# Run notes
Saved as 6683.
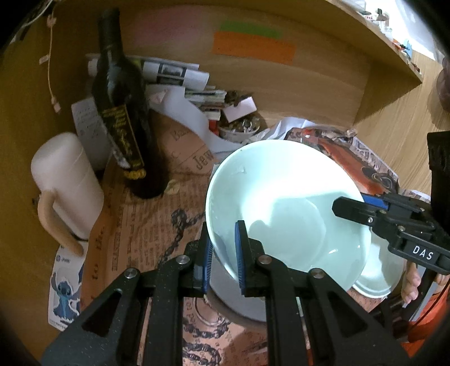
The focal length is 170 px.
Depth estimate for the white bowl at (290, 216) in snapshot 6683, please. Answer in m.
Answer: 0.160 m
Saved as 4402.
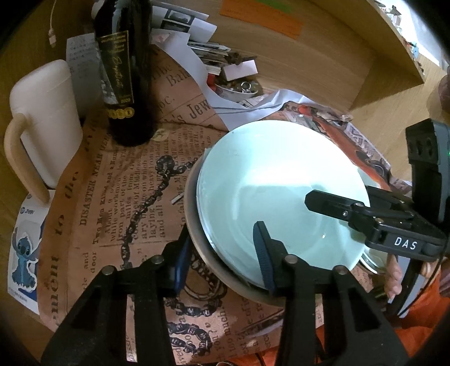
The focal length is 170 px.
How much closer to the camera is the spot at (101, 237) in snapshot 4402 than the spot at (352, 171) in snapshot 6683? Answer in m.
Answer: 0.237 m
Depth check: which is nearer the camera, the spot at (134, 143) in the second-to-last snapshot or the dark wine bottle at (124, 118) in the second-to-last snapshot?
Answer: the dark wine bottle at (124, 118) in the second-to-last snapshot
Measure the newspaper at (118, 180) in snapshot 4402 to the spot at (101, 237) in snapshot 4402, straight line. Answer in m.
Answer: 0.072 m
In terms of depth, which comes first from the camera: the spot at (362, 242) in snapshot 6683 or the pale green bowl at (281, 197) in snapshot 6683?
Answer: the spot at (362, 242) in snapshot 6683
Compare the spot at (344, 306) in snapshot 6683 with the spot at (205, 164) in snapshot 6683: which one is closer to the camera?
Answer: the spot at (344, 306) in snapshot 6683
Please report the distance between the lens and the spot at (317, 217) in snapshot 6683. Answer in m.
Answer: 0.157 m
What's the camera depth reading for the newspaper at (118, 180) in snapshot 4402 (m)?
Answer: 0.177 m
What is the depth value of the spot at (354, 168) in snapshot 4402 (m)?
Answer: 0.133 m
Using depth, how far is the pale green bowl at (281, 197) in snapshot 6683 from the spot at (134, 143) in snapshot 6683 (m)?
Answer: 0.188 m
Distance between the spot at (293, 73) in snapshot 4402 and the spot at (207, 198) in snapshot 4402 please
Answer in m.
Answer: 0.453 m
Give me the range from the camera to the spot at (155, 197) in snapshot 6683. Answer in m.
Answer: 0.271 m
